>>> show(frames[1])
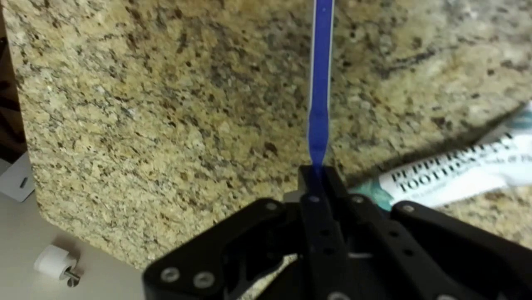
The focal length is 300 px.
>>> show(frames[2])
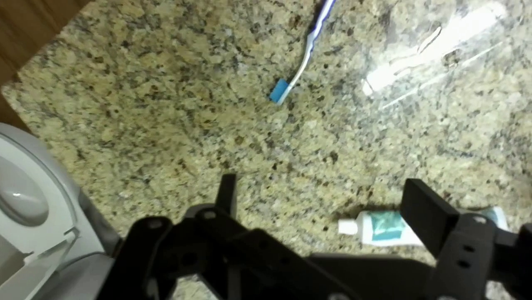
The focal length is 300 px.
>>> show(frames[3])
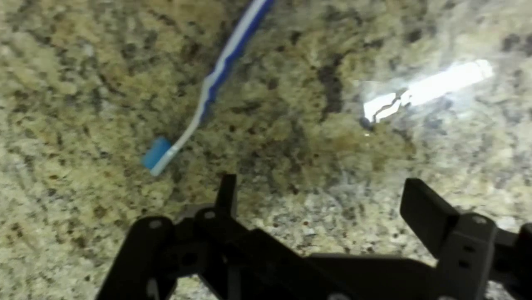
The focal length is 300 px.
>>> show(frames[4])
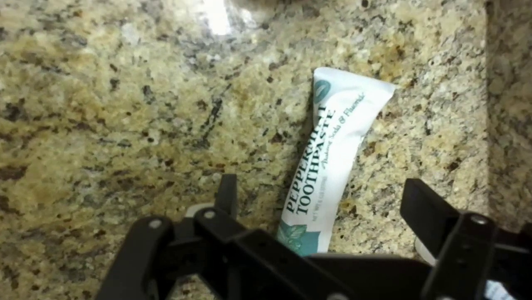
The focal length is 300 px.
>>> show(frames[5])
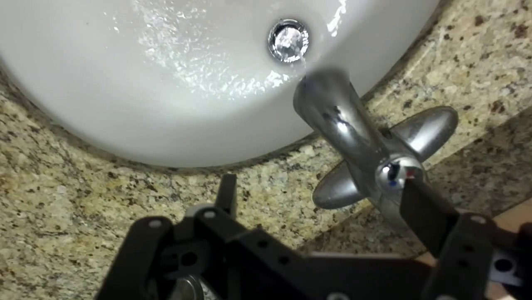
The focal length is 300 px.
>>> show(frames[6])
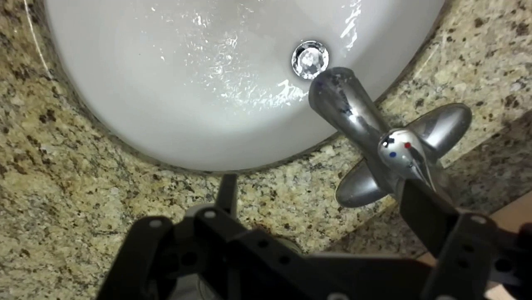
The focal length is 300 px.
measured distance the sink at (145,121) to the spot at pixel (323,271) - 34.1 centimeters
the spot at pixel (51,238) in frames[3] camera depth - 24.4 centimeters
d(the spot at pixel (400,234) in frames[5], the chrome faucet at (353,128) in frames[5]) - 15.6 centimeters
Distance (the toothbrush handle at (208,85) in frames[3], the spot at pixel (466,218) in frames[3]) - 14.4 centimeters
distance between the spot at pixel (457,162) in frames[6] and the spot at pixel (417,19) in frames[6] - 15.8 centimeters
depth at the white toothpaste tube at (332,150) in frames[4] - 19.6 centimeters
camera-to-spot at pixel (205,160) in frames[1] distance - 30.1 centimeters
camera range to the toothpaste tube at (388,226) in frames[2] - 32.2 centimeters
